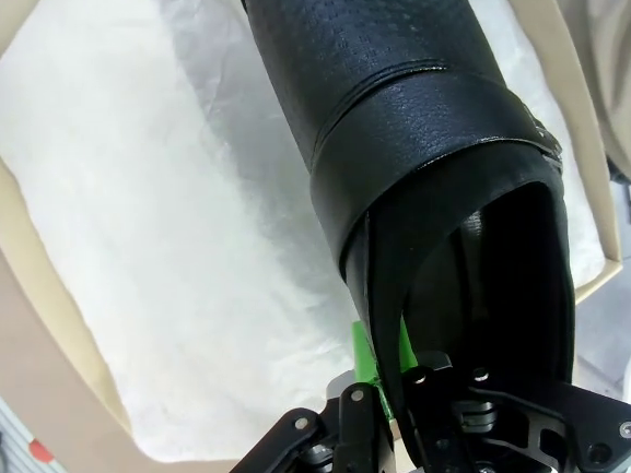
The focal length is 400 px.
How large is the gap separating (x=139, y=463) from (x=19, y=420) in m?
0.157

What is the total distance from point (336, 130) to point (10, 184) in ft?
0.937

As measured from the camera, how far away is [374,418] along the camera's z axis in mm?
95

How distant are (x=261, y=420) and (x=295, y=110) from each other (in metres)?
0.205

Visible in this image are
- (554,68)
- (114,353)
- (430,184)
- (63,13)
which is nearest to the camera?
(430,184)

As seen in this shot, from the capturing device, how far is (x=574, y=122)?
21.9cm

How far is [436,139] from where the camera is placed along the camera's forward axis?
0.087 metres

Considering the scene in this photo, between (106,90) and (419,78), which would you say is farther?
(106,90)

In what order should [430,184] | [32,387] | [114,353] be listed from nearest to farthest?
1. [430,184]
2. [114,353]
3. [32,387]

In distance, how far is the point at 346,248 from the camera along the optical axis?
0.334 feet

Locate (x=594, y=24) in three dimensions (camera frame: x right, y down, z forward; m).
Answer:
(0.318, -0.242, 0.326)

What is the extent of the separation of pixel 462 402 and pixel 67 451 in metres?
0.469

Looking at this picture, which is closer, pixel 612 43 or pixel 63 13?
pixel 63 13

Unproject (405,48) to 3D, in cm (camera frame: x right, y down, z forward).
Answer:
(2.4, -5.1, 9.7)

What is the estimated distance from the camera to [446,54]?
3.85 inches

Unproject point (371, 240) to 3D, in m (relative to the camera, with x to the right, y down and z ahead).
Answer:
(0.013, 0.001, 0.094)

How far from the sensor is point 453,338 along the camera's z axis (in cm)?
14.0

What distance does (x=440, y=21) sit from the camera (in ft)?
0.327

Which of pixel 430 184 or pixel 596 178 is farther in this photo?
pixel 596 178

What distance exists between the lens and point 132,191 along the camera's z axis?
0.215 meters

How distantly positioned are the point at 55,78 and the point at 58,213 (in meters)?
0.107

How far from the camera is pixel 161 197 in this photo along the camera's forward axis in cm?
21.2

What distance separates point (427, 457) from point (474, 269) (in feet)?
0.239
